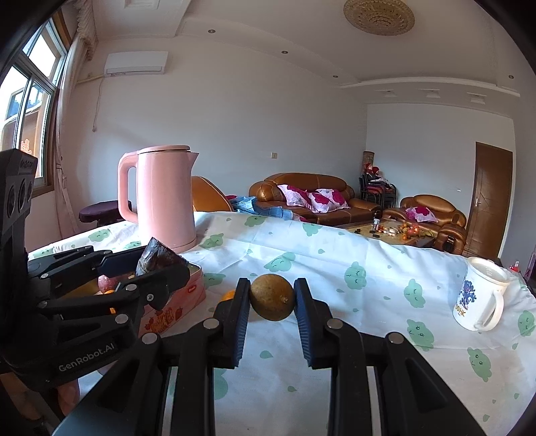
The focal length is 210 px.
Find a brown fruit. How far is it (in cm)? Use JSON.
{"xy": [272, 297], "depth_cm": 10.3}
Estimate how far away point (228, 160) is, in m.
2.603
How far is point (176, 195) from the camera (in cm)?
38.7
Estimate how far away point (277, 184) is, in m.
2.789
